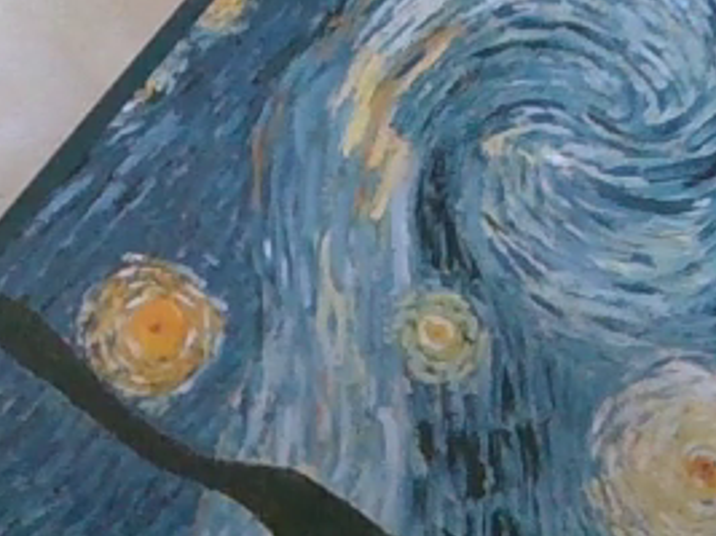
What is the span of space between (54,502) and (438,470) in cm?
3.5

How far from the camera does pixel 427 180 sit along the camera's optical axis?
10.8 cm

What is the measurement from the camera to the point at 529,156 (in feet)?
0.369

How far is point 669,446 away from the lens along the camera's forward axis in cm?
10.4

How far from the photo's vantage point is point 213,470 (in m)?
0.092

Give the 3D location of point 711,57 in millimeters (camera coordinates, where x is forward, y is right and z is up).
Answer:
(123, 37, 22)

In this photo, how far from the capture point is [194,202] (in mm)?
101

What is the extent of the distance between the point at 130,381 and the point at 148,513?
0.47 inches

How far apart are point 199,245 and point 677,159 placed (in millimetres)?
51

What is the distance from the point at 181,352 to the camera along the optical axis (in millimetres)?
95

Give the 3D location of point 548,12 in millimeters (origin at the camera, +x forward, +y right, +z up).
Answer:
(120, 20, 27)

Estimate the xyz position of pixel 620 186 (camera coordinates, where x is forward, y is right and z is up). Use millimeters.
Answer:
(114, 26, 8)

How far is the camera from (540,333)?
10.5cm

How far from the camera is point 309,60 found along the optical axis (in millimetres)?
111

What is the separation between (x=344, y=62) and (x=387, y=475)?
0.140 feet

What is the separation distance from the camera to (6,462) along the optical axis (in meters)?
0.088

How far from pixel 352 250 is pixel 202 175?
0.053ft
